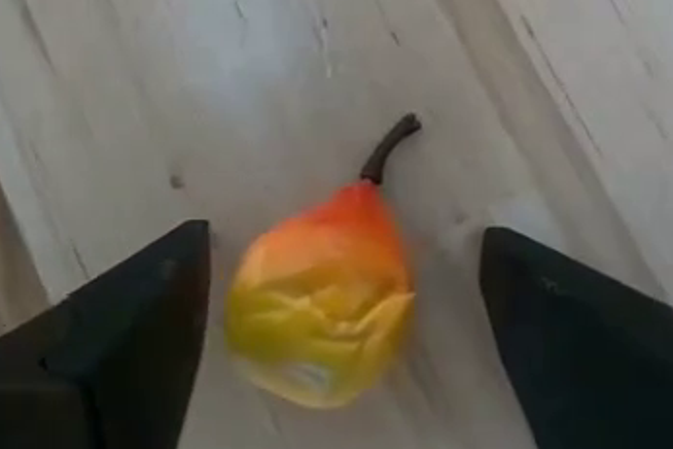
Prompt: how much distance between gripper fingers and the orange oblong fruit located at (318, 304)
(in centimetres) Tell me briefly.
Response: 2.4 cm away.

